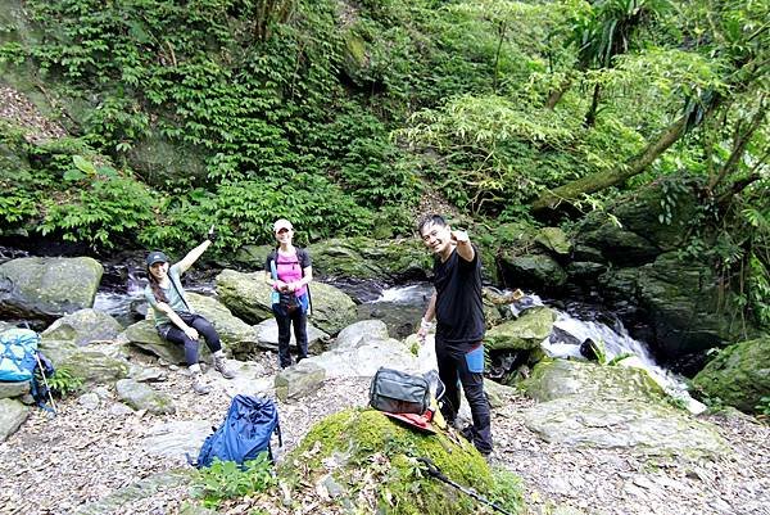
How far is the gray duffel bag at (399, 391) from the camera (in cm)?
298.8
